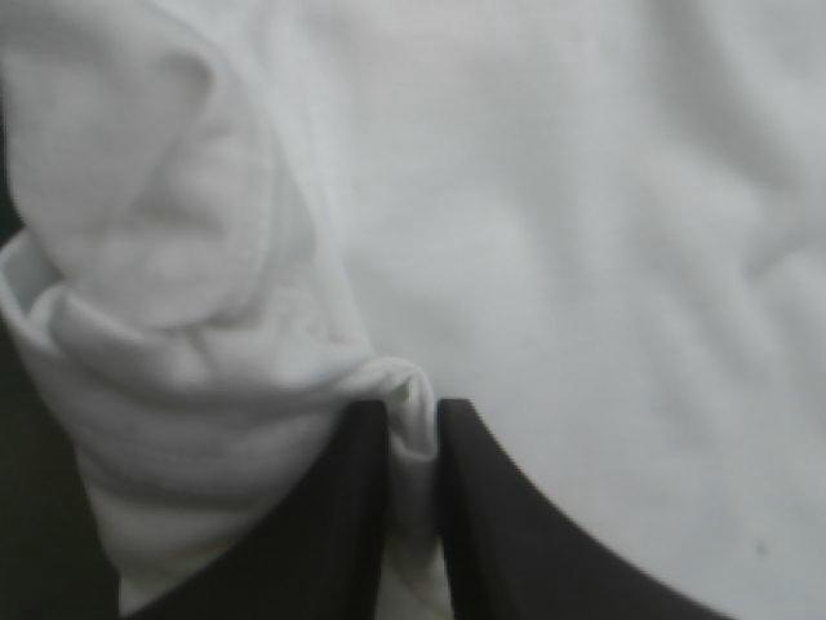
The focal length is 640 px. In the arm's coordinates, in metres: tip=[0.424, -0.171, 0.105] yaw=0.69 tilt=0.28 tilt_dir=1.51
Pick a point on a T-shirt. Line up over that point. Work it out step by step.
T-shirt: pixel (554, 220)
Spot straight below the gripper: (416, 445)
Offset right in the picture ≈ 0.033 m
Offset up in the picture ≈ 0.040 m
Picture right, in the arm's axes = (cos(yaw), sin(yaw)) = (cos(0.69), sin(0.69)) = (0.771, 0.637)
Picture up, in the arm's axes = (-sin(yaw), cos(yaw)) = (-0.637, 0.771)
Move = offset right · picture right + offset up · picture up = 0.033 · (0.771, 0.637) + 0.040 · (-0.637, 0.771) = (0.000, 0.052) m
Target = tip + move = (0.424, -0.171) + (0.000, 0.052) = (0.424, -0.119) m
Length of the move = √(0.000² + 0.052²) = 0.052 m
Lined up already (within 0.02 m)? 0.052 ≥ 0.02, so no
